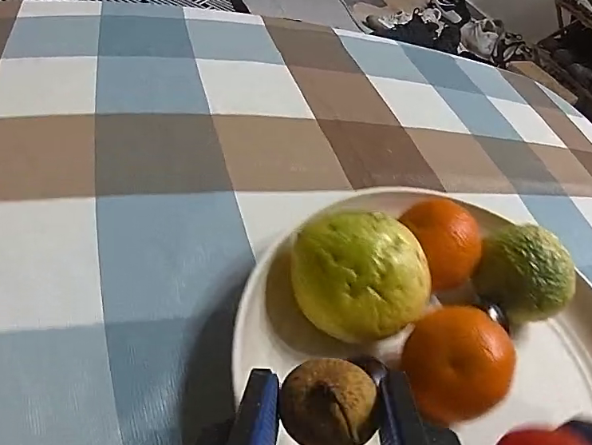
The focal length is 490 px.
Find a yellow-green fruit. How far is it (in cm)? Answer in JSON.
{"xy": [361, 276], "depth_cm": 16.0}
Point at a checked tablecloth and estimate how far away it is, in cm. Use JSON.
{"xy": [21, 236], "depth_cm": 17.2}
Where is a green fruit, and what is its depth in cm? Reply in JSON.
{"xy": [525, 273], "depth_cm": 19.8}
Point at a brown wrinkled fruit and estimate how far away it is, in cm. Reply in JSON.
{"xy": [329, 404], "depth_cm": 11.6}
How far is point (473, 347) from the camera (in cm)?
15.8
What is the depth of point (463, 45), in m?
1.840
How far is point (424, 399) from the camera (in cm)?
16.2
